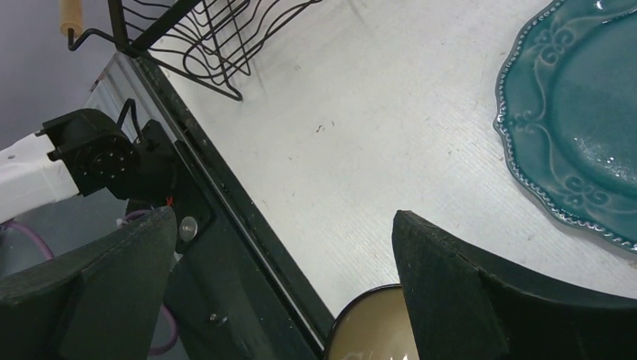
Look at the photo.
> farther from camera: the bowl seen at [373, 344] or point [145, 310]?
the bowl seen at [373, 344]
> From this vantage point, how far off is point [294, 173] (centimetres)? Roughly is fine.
41 cm
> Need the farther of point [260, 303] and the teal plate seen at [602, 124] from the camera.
point [260, 303]
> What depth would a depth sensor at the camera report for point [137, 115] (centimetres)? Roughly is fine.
58 cm
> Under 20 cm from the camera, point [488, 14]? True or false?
false
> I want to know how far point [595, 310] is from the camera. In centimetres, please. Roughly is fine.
6 cm
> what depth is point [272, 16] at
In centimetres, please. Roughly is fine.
48 cm
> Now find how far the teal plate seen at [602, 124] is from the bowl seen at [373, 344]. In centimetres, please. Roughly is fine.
22 cm
